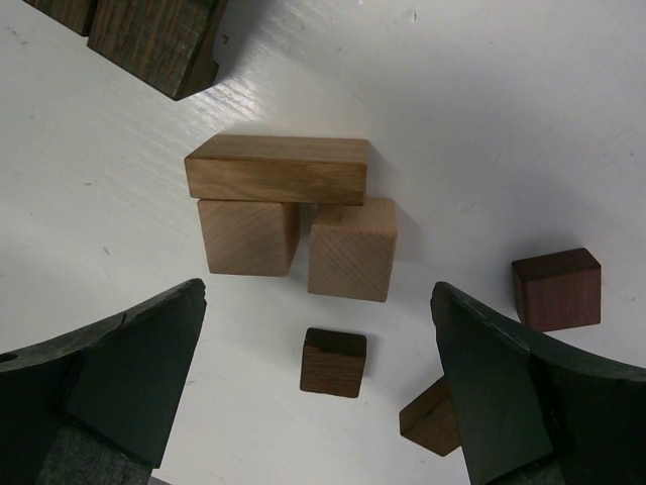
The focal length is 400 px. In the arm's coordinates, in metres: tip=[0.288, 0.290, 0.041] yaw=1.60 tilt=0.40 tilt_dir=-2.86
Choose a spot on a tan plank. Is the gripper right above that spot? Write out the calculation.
Tan plank: pixel (277, 167)
Where the gripper would land: (316, 289)
Error right in the image ≈ -0.012 m
Error up in the image ≈ 0.047 m
Image right, in the arm's axes = (cos(yaw), sin(yaw)) = (cos(1.60), sin(1.60)) = (-0.029, 1.000)
Image up, in the arm's axes = (-sin(yaw), cos(yaw)) = (-1.000, -0.029)
Move = error right × image right + error up × image up = -0.012 × (-0.029, 1.000) + 0.047 × (-1.000, -0.029) = (-0.047, -0.013) m
Target = tip + move = (0.288, 0.290) + (-0.047, -0.013) = (0.241, 0.277) m
Distance to move = √((-0.047)² + (-0.013)²) = 0.049 m
Lined up (within 0.02 m)? 0.049 ≥ 0.02, so no
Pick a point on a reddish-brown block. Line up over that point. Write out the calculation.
Reddish-brown block: pixel (557, 288)
Where the gripper would land: (316, 289)
Error right in the image ≈ 0.094 m
Error up in the image ≈ -0.004 m
Image right, in the arm's axes = (cos(yaw), sin(yaw)) = (cos(1.60), sin(1.60)) = (-0.029, 1.000)
Image up, in the arm's axes = (-sin(yaw), cos(yaw)) = (-1.000, -0.029)
Move = error right × image right + error up × image up = 0.094 × (-0.029, 1.000) + (-0.004) × (-1.000, -0.029) = (0.001, 0.094) m
Target = tip + move = (0.288, 0.290) + (0.001, 0.094) = (0.289, 0.384) m
Distance to move = √(0.001² + 0.094²) = 0.094 m
Lined up to begin with (within 0.02 m)? 0.094 ≥ 0.02, so no
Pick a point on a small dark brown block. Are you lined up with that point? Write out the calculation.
Small dark brown block: pixel (333, 361)
Where the gripper would land: (316, 289)
Error right in the image ≈ 0.004 m
Error up in the image ≈ -0.052 m
Image right, in the arm's axes = (cos(yaw), sin(yaw)) = (cos(1.60), sin(1.60)) = (-0.029, 1.000)
Image up, in the arm's axes = (-sin(yaw), cos(yaw)) = (-1.000, -0.029)
Move = error right × image right + error up × image up = 0.004 × (-0.029, 1.000) + (-0.052) × (-1.000, -0.029) = (0.052, 0.006) m
Target = tip + move = (0.288, 0.290) + (0.052, 0.006) = (0.340, 0.296) m
Distance to move = √(0.052² + 0.006²) = 0.052 m
Lined up (within 0.02 m)? 0.052 ≥ 0.02, so no
